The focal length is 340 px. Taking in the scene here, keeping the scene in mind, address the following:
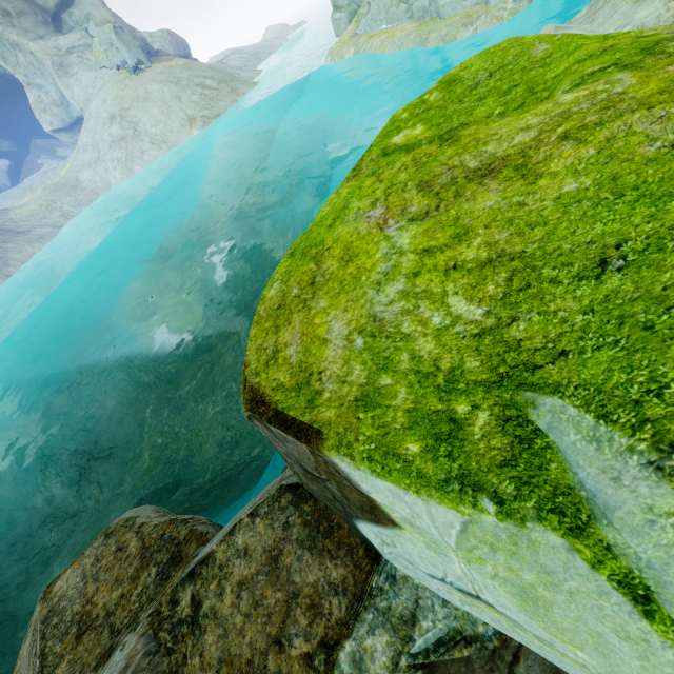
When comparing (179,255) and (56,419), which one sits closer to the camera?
(56,419)

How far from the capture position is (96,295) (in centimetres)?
2386

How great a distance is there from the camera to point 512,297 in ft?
4.04

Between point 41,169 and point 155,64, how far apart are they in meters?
26.6

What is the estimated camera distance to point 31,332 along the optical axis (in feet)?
72.2

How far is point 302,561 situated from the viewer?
7.69ft

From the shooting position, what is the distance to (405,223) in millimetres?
1604

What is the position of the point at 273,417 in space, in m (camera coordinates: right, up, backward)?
(-0.29, -0.37, -1.56)

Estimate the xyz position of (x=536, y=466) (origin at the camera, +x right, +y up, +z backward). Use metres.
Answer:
(0.63, -0.40, -1.06)

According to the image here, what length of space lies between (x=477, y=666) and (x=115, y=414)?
22826 mm

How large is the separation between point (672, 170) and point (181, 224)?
31242mm

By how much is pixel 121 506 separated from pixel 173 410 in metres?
4.62

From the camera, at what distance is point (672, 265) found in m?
0.97

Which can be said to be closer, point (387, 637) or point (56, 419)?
point (387, 637)

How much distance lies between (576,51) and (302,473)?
10.2 ft

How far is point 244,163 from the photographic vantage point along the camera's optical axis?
3133cm

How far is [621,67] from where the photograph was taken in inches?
65.7

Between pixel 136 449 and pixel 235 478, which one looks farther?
pixel 136 449

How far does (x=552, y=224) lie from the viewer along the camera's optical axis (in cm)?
123

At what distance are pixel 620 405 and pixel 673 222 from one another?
0.58 metres

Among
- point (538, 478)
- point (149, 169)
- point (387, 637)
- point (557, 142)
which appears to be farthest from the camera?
point (149, 169)

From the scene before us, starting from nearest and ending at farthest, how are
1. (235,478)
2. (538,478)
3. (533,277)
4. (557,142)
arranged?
1. (538,478)
2. (533,277)
3. (557,142)
4. (235,478)

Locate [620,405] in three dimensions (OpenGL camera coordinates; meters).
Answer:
(0.78, -0.19, -0.93)
